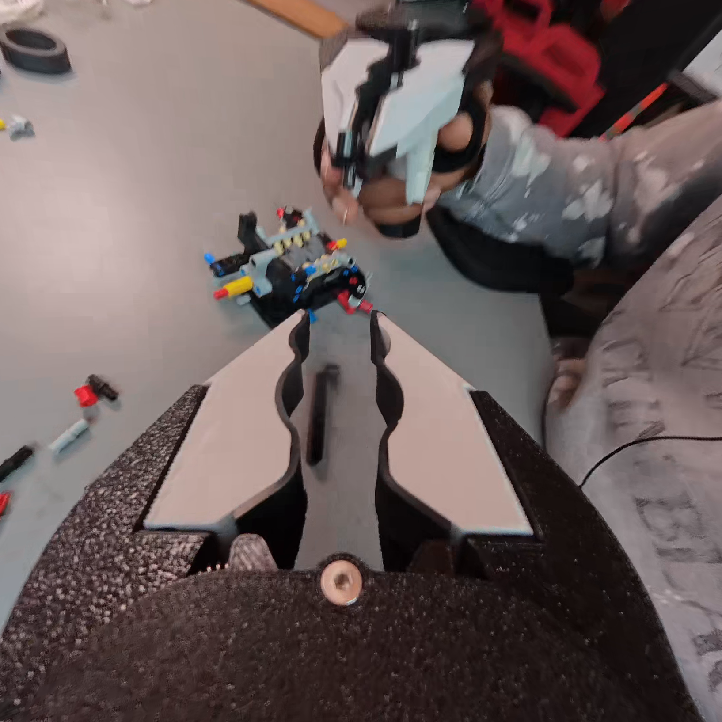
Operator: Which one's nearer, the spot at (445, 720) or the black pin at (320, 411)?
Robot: the spot at (445, 720)
